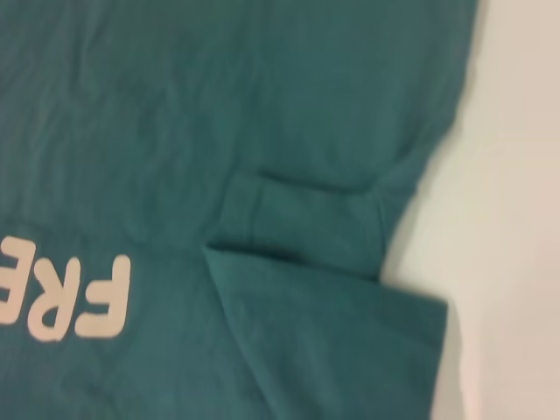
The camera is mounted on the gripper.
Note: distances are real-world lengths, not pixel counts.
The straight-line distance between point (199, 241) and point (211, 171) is 0.043 m.
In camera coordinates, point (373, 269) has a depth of 0.263 m.
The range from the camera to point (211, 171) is 0.316 m.
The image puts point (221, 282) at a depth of 0.289 m.
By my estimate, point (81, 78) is 0.376 m from the camera.
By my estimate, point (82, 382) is 0.302 m from the camera.
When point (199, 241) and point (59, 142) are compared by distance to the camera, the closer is point (199, 241).
